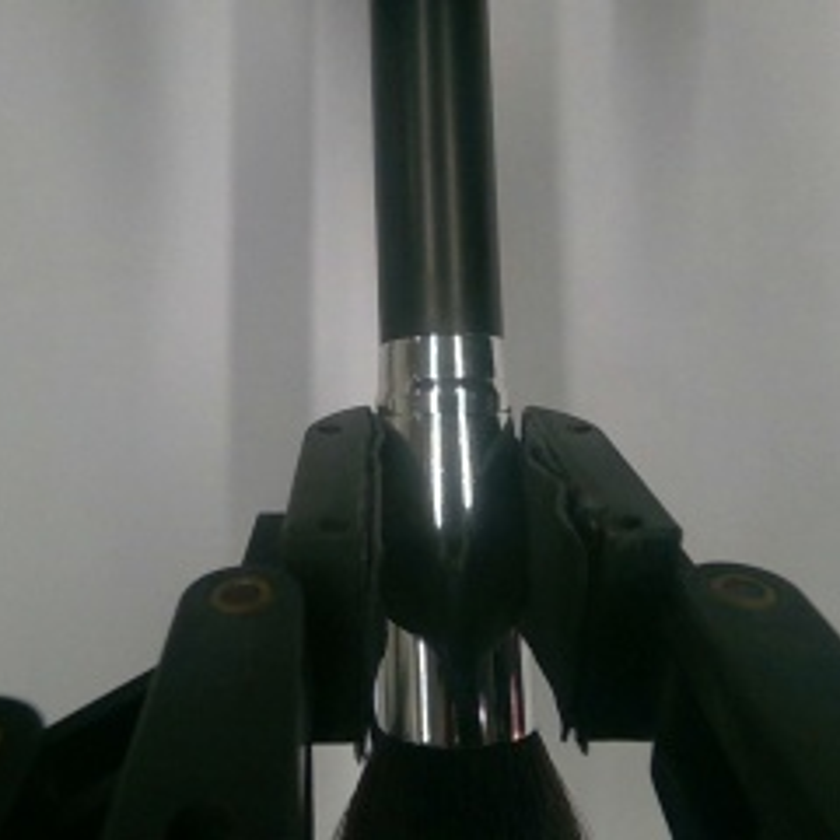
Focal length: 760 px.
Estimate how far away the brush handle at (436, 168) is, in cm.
8.6
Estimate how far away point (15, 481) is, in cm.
18.0
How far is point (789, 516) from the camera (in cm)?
17.6
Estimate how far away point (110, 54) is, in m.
0.174
